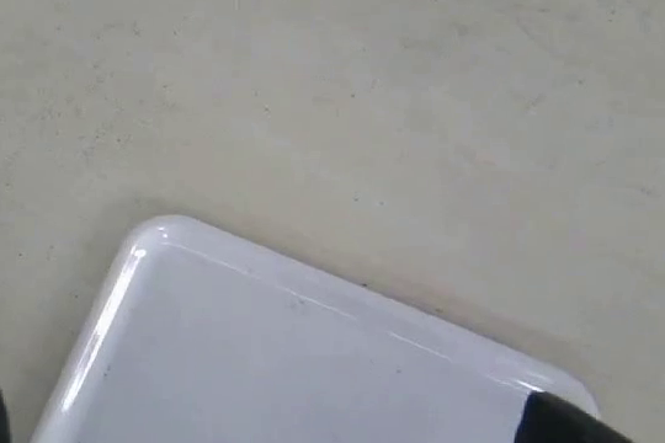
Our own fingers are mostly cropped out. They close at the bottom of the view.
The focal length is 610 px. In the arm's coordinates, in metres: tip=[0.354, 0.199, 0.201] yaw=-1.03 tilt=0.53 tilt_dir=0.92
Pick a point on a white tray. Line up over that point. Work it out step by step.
White tray: at (261, 425)
Going straight down, the gripper lands at: (340, 383)
Offset right in the image ≈ -0.042 m
Offset up in the image ≈ -0.023 m
Image right, in the arm's axes = (cos(yaw), sin(yaw)) = (cos(-1.03), sin(-1.03)) = (0.515, -0.857)
Image up, in the arm's axes = (-sin(yaw), cos(yaw)) = (0.857, 0.515)
Move = offset right · image right + offset up · image up = -0.042 · (0.515, -0.857) + (-0.023) · (0.857, 0.515) = (-0.041, 0.024) m
Target = tip + move = (0.354, 0.199) + (-0.041, 0.024) = (0.313, 0.223) m
Length of the move = √((-0.041)² + 0.024²) = 0.048 m
Already lined up (within 0.02 m)? 0.048 ≥ 0.02, so no
